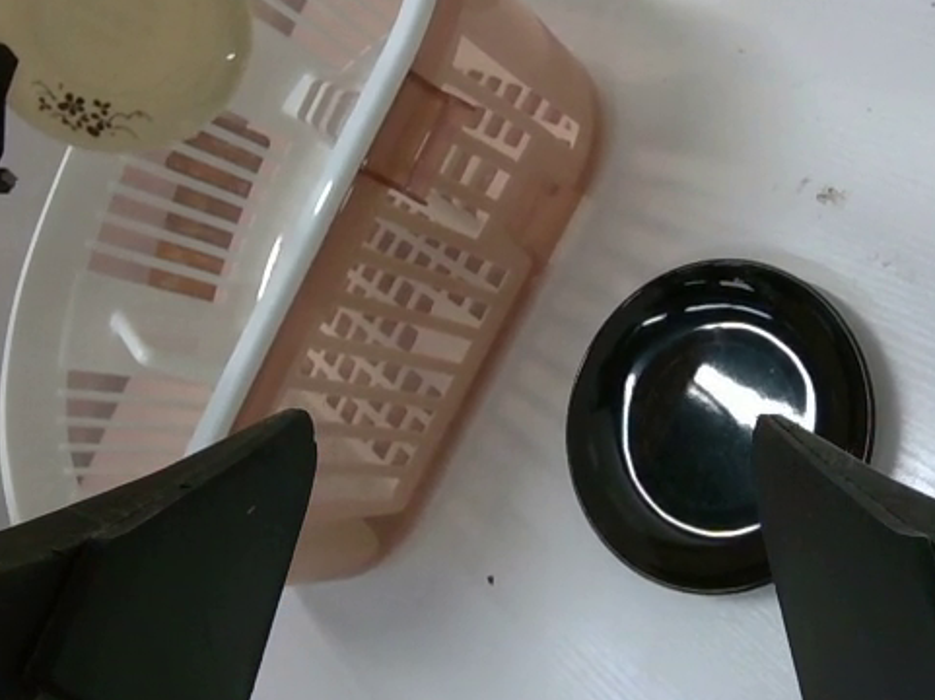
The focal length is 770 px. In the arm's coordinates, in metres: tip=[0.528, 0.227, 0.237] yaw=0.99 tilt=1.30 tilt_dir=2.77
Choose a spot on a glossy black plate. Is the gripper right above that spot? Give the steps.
Glossy black plate: pixel (722, 424)
Going straight down, the gripper lands at: (859, 524)
Error right in the image ≈ -0.054 m
Error up in the image ≈ 0.047 m
Image right, in the arm's axes = (cos(yaw), sin(yaw)) = (cos(0.99), sin(0.99)) = (0.549, 0.836)
Image up, in the arm's axes = (-sin(yaw), cos(yaw)) = (-0.836, 0.549)
Move = error right * image right + error up * image up = -0.054 * (0.549, 0.836) + 0.047 * (-0.836, 0.549) = (-0.069, -0.019) m
New position = tip + move = (0.528, 0.227) + (-0.069, -0.019) = (0.459, 0.208) m
Distance to move = sqrt((-0.069)^2 + (-0.019)^2) = 0.072 m
Lined up (within 0.02 m)? 0.072 >= 0.02, so no
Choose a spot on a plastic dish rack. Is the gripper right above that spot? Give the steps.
Plastic dish rack: pixel (428, 24)
Going straight down, the gripper lands at: (859, 524)
Error right in the image ≈ -0.093 m
Error up in the image ≈ 0.184 m
Image right, in the arm's axes = (cos(yaw), sin(yaw)) = (cos(0.99), sin(0.99)) = (0.549, 0.836)
Image up, in the arm's axes = (-sin(yaw), cos(yaw)) = (-0.836, 0.549)
Move = error right * image right + error up * image up = -0.093 * (0.549, 0.836) + 0.184 * (-0.836, 0.549) = (-0.205, 0.023) m
New position = tip + move = (0.528, 0.227) + (-0.205, 0.023) = (0.323, 0.250) m
Distance to move = sqrt((-0.205)^2 + 0.023^2) = 0.206 m
Lined up (within 0.02 m)? 0.206 >= 0.02, so no
